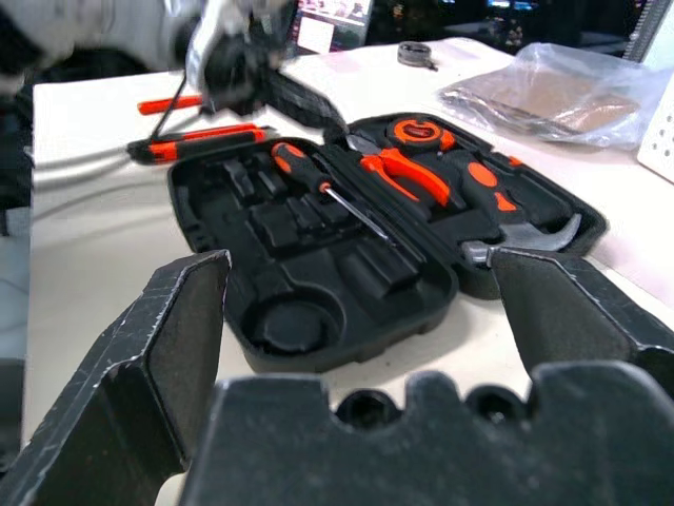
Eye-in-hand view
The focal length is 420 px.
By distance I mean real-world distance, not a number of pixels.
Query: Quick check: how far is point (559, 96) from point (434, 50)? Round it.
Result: Approximately 0.36 m
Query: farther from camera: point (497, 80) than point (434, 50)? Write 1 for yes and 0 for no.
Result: 0
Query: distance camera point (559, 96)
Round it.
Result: Approximately 0.51 m
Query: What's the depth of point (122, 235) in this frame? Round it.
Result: Approximately 0.32 m
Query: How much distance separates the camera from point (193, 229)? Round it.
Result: Approximately 0.30 m
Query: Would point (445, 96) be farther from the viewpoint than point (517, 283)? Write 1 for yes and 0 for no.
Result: 1
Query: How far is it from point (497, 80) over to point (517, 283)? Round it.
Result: Approximately 0.56 m
